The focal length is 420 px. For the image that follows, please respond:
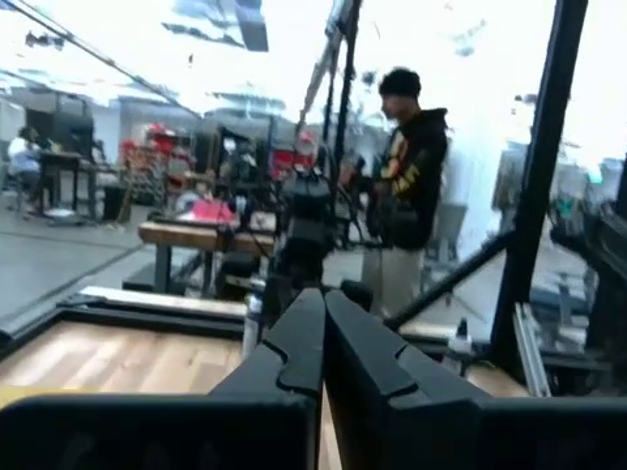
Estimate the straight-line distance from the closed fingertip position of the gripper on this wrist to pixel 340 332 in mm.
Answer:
27

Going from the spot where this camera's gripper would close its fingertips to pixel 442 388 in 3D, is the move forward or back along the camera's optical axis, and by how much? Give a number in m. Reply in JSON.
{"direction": "back", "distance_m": 0.049}

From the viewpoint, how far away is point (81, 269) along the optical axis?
10.056 ft

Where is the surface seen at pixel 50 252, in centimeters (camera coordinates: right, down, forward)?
(-221.7, 14.8, 341.6)

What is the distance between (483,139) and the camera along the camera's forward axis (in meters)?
3.579

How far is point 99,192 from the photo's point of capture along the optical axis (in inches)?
180.21

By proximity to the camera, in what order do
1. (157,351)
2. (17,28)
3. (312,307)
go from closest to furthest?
1. (312,307)
2. (157,351)
3. (17,28)

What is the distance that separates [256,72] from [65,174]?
238.0cm

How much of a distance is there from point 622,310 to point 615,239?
14.4 cm

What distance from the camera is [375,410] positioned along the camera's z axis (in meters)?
0.065

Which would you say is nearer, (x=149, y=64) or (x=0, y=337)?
(x=0, y=337)

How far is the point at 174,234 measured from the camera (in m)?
1.536

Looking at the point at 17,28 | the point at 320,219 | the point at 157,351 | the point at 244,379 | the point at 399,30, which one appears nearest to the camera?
the point at 244,379

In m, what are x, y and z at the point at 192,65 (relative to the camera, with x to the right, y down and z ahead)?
(-1.312, -1.830, 4.507)

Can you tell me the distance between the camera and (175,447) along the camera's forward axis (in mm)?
35

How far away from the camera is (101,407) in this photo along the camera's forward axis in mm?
34

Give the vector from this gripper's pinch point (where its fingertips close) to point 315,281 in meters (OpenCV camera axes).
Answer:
(-0.002, 0.039, 0.429)

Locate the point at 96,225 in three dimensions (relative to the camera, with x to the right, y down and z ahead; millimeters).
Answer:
(-2359, -107, 4438)

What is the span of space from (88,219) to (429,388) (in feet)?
16.965

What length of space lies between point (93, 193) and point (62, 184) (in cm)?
35.4

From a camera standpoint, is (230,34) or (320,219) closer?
(320,219)

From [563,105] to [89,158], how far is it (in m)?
4.903

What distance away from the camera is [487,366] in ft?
2.387

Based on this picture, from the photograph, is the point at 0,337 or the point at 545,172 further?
the point at 545,172

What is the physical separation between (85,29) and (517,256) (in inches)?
204.43

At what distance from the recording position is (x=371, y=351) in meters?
0.073

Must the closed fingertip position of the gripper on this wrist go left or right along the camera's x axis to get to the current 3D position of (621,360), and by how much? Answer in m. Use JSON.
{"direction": "right", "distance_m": 0.527}
